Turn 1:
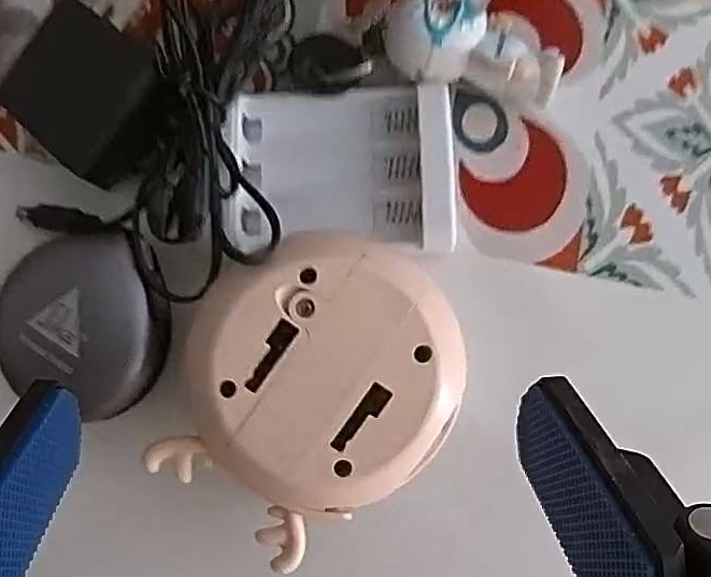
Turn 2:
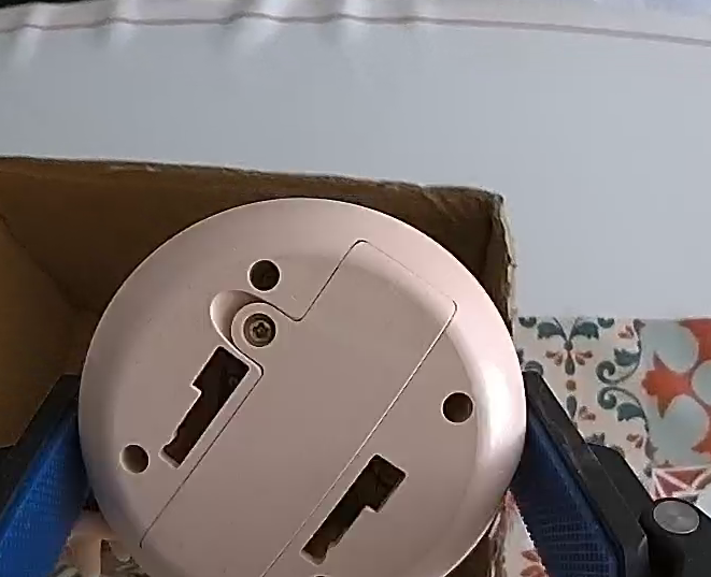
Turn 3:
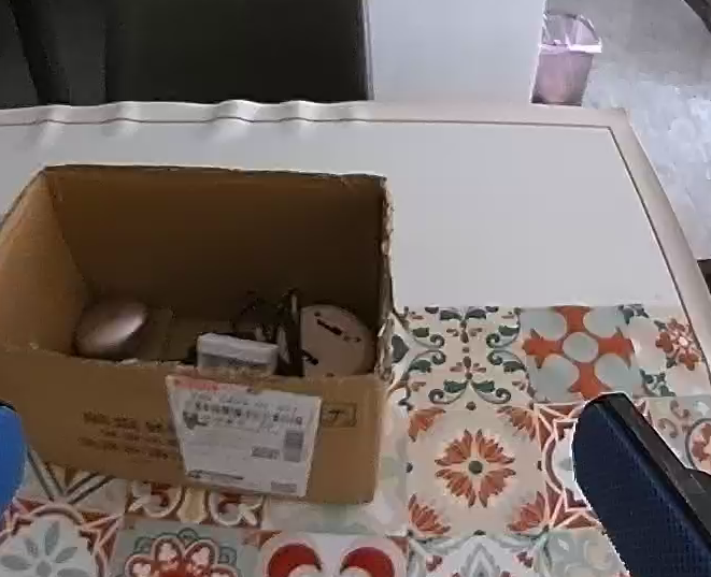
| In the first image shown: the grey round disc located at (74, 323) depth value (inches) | 6.6 |
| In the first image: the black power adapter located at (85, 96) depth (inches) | 6.7 |
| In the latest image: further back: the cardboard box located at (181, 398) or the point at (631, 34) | point at (631, 34) |
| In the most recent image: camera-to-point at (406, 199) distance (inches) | 23.9 |
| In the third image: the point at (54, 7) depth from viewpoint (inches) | 60.8 |
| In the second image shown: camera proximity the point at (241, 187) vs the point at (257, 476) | point at (257, 476) |
